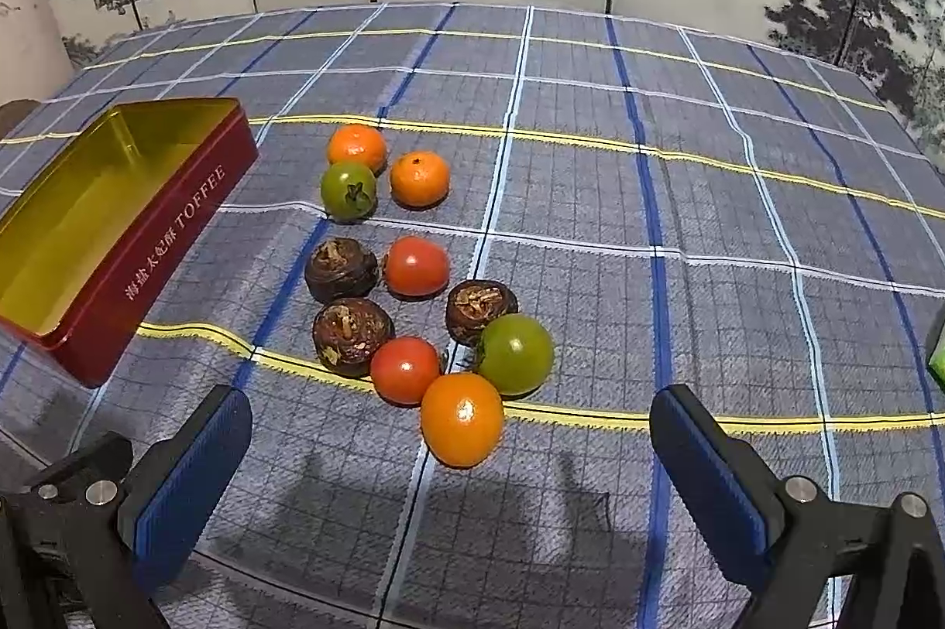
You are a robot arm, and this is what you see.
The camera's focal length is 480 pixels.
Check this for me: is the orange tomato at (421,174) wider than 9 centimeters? Nope
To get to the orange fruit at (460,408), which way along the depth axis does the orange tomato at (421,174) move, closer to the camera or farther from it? Closer
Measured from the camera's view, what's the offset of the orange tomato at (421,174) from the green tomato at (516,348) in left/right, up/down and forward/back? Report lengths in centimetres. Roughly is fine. 5 centimeters to the left / 9 centimeters up / 9 centimeters forward
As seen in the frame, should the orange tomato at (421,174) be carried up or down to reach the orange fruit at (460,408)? Down
